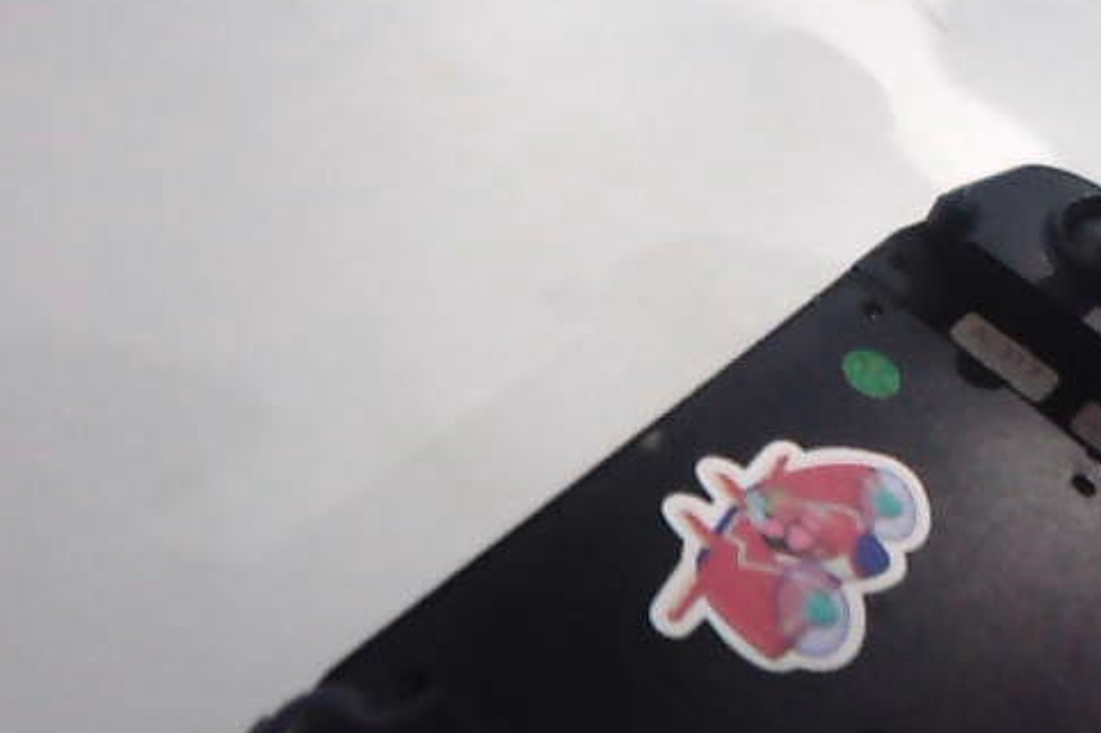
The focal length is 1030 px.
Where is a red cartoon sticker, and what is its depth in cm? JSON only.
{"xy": [796, 533], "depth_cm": 15.5}
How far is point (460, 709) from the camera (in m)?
0.13
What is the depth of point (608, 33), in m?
0.25
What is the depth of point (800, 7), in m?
0.28
